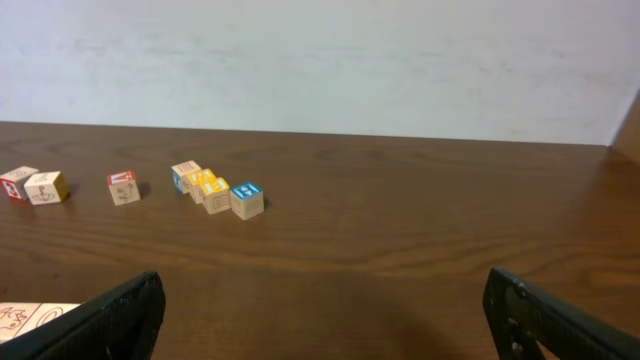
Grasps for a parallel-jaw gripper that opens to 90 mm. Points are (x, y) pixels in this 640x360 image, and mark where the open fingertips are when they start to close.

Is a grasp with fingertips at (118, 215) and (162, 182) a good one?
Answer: No

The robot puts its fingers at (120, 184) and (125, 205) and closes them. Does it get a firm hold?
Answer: Yes

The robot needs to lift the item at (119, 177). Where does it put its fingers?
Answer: [[102, 211], [150, 179]]

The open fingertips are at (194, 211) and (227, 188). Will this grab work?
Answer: Yes

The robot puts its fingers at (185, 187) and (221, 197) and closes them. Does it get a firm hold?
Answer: No

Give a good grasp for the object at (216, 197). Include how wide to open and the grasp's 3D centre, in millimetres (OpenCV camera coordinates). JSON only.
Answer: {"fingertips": [[182, 209], [228, 180]], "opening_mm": 77, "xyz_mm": [-141, 20, 415]}

